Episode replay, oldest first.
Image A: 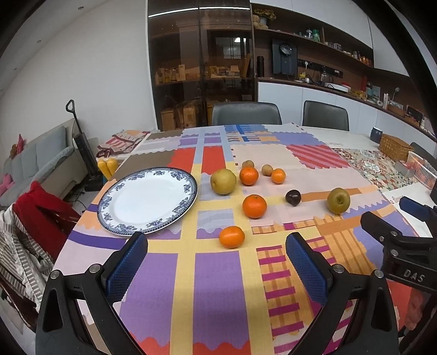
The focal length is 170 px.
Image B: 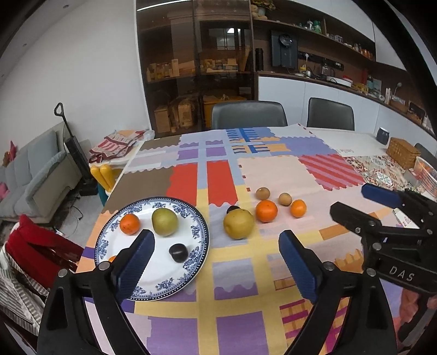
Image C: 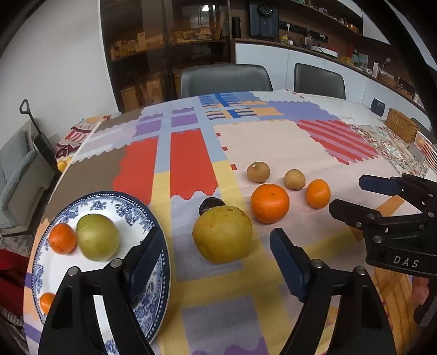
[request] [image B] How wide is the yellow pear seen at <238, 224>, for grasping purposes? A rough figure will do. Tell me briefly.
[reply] Roughly 0.05 metres.
